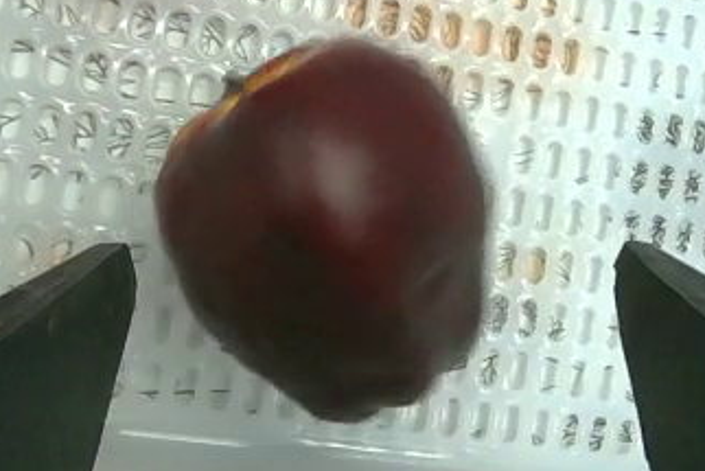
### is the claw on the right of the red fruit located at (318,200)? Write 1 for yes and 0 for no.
1

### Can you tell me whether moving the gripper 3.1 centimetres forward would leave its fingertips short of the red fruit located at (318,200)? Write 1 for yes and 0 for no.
0

